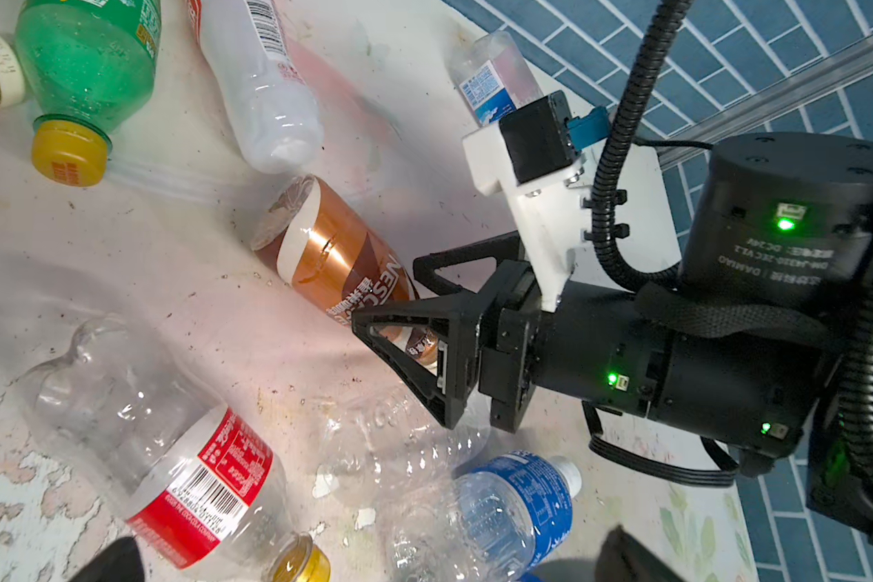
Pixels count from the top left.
Please estimate the fingertips' distance from the green bottle at 89,21. A rough figure will do.
~0.24 meters.
Would the hand remain short of the white bottle at 272,111 following a 0.5 meters forward move along its axis?
No.
quick check: the white bottle at 272,111 left or right of the tool tip
Left.
Would the jaws have to travel up or down in the wrist-cam image to be aimed directly at the white bottle at 272,111?
Up.
